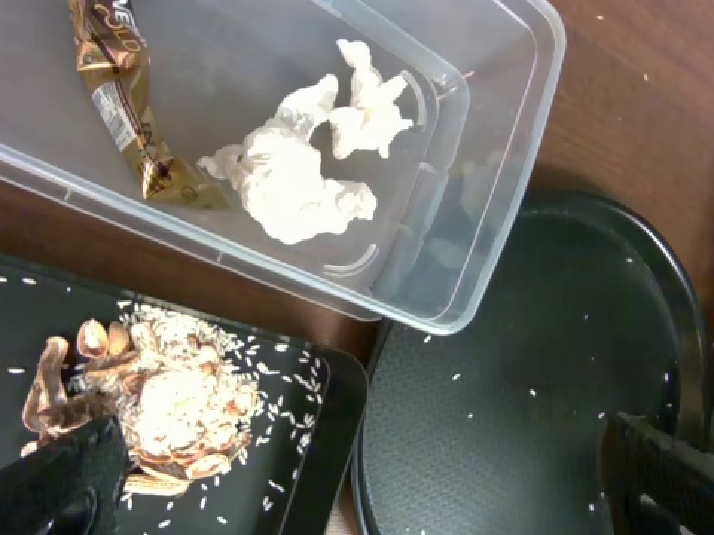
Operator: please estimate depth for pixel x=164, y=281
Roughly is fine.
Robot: Maybe 28 cm.
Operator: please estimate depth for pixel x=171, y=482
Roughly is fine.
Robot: Maybe 27 cm.
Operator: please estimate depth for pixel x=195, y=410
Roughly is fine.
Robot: Maybe 28 cm.
